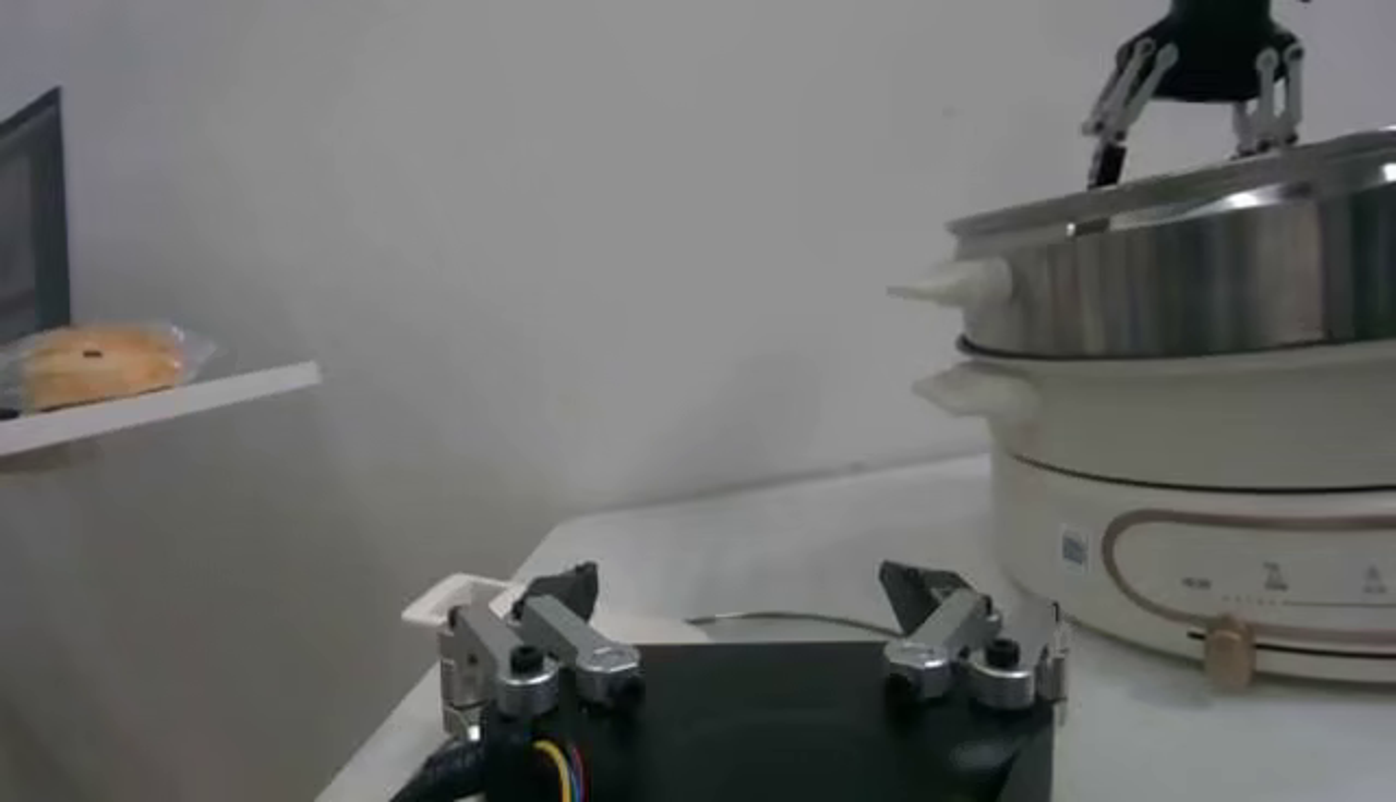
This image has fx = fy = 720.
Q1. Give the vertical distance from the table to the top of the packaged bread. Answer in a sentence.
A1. The top of the packaged bread is 25.7 centimeters above the table.

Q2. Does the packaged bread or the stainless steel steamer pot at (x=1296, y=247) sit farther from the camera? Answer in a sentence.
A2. From the camera's viewpoint, the farther of the packaged bread and the stainless steel steamer pot at (x=1296, y=247) is the packaged bread.

